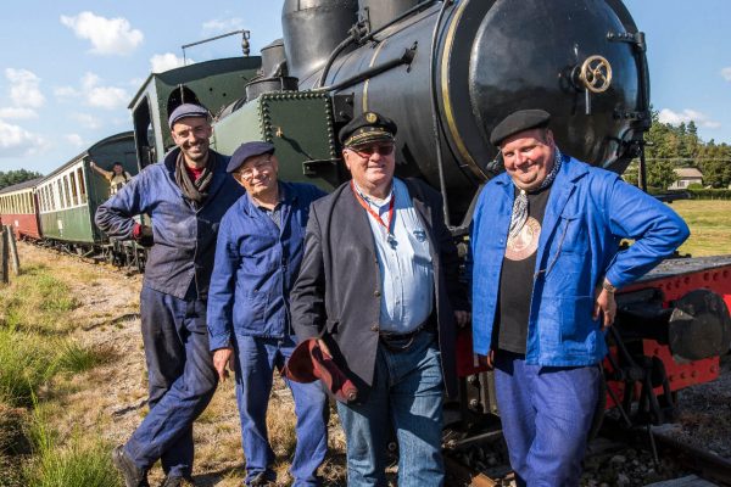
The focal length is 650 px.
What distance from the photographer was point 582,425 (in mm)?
2270

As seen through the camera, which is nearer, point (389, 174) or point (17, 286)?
point (389, 174)

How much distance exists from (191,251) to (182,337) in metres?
0.47

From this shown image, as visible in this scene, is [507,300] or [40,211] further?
[40,211]

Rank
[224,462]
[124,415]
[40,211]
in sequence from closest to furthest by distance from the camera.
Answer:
[224,462]
[124,415]
[40,211]

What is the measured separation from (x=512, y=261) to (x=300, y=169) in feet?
7.15

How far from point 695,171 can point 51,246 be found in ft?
193

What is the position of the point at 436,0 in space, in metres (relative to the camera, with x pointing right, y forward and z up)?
(0.43, 3.95, 1.47)

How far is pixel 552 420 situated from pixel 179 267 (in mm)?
1913

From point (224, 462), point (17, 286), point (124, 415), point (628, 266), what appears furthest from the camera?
point (17, 286)

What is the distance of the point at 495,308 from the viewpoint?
2428mm

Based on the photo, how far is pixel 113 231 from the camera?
10.9 ft

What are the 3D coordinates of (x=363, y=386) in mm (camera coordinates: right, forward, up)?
(-7, 2338, -514)

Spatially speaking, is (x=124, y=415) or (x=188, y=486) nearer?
(x=188, y=486)

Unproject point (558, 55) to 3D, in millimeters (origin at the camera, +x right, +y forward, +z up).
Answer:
(995, 3354, 969)

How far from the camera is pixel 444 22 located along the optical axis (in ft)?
11.4

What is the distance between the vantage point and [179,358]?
3.40 metres

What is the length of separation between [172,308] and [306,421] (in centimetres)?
89

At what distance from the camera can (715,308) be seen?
2.76m

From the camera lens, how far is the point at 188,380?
3291 millimetres

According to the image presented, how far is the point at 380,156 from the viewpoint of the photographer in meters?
2.37

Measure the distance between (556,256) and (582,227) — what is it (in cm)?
13

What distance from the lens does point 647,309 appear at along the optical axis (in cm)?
291
